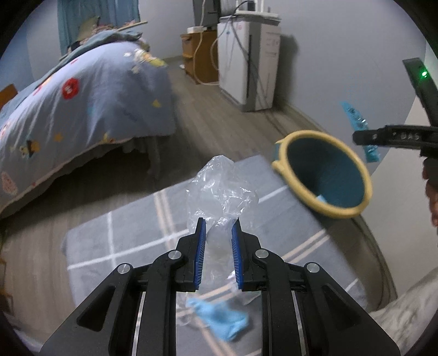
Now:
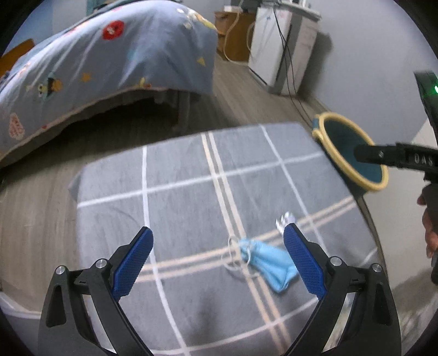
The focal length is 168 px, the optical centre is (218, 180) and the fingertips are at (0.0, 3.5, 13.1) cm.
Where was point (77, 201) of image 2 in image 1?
[67, 264]
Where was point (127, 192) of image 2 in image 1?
[100, 257]
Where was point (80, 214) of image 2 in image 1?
[71, 275]
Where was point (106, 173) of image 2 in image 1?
[84, 239]
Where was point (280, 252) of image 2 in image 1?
[223, 311]
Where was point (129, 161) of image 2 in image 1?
[99, 228]
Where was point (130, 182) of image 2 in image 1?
[101, 248]
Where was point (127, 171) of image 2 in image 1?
[98, 238]
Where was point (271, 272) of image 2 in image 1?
[214, 327]
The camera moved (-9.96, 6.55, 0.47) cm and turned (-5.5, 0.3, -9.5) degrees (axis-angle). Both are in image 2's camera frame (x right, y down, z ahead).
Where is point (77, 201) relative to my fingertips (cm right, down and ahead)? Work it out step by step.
Match in image 1: (67, 264)
Lens distortion: too large to triangulate
Depth by eye ≈ 22.2 cm
Right of the camera ≈ -25.4 cm
Down from the camera ≈ 3.7 cm
Offset = (right, down, depth) − fingertips = (-25.4, 3.7, 22.2) − (0.0, 3.5, 13.1) = (-25.4, 0.2, 9.1) cm
Between the fingers? no
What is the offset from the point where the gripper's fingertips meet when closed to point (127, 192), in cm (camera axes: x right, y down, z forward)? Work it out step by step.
Match in image 1: (100, 257)
Lens distortion: too large to triangulate
Depth by eye ≈ 24.7 cm
Right of the camera ≈ -15.0 cm
Down from the camera ≈ 1.9 cm
Offset = (right, down, depth) − fingertips = (-15.0, 1.9, 24.7) − (0.0, 3.5, 13.1) = (-15.0, -1.6, 11.6) cm
Between the fingers? no
